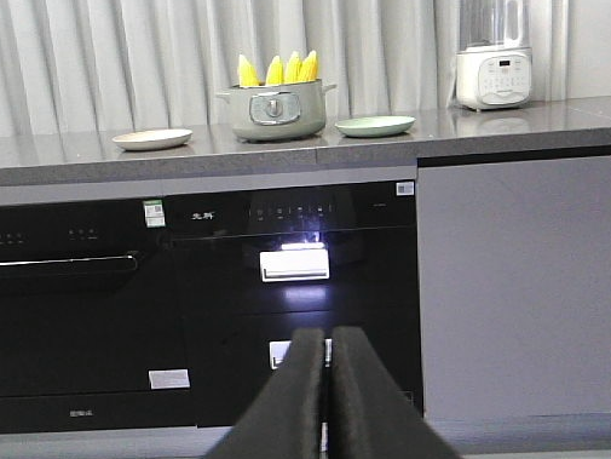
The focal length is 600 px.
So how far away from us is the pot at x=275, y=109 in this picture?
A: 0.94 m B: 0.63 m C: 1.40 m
C
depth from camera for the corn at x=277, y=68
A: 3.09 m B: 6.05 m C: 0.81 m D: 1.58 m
D
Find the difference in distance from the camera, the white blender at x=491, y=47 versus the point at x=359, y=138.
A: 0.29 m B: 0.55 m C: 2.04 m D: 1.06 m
A
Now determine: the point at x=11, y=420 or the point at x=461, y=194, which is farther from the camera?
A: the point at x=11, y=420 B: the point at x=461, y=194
A
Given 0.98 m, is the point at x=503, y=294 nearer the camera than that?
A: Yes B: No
B
